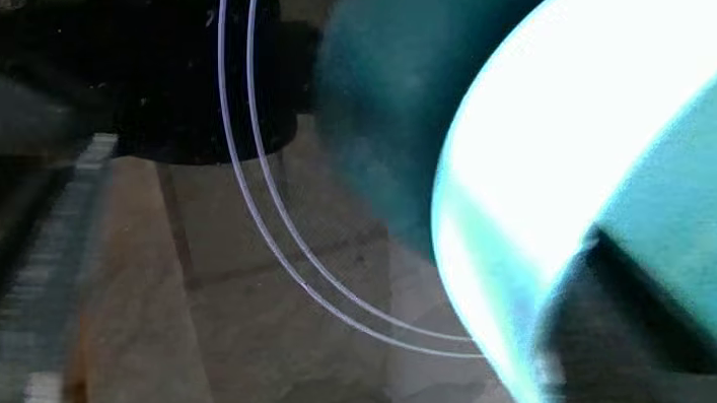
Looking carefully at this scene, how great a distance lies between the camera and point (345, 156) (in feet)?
0.487

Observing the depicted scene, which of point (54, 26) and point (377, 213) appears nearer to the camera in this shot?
point (54, 26)

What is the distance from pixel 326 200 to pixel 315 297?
0.089ft

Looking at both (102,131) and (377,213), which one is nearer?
(102,131)

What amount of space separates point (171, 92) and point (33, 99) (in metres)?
0.026

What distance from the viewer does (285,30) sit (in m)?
0.129

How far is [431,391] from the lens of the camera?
0.650 ft

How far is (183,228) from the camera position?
5.53 inches

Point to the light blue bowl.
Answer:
[708, 133]

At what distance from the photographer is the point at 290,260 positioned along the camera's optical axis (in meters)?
0.156

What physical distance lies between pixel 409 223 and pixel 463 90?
3.4cm

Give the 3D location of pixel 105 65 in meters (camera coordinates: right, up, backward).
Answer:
(-0.047, 0.025, -0.117)

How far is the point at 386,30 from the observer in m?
0.138

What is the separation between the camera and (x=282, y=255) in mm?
154

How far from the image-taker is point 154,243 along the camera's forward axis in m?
0.139

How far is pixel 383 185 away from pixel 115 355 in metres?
0.075

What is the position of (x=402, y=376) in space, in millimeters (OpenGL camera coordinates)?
(12, -49, -190)
